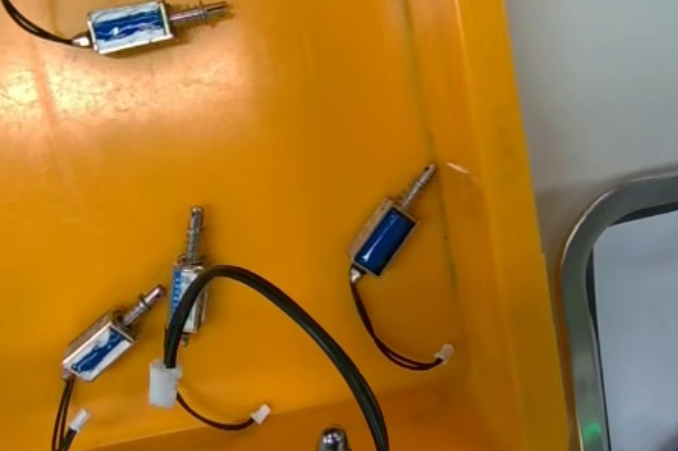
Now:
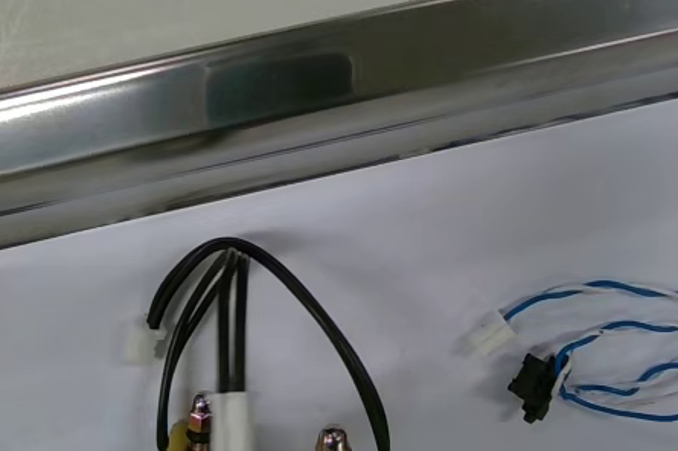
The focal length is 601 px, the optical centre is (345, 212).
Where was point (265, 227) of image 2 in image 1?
out of view
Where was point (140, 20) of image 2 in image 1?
out of view
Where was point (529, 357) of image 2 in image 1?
out of view
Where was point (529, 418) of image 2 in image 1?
out of view
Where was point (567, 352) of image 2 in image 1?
out of view
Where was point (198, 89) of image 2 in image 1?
out of view
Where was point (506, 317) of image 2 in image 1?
out of view
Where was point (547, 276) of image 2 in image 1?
out of view
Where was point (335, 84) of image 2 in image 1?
out of view
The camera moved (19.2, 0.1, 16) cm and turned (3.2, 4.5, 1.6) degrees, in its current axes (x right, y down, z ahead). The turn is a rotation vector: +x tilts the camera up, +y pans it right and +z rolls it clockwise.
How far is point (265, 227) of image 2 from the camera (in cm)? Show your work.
In image 1: out of view, so can't triangulate
Depth ~ 11.5 cm
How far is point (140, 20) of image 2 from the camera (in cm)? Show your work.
In image 1: out of view, so can't triangulate
Depth ~ 11.0 cm
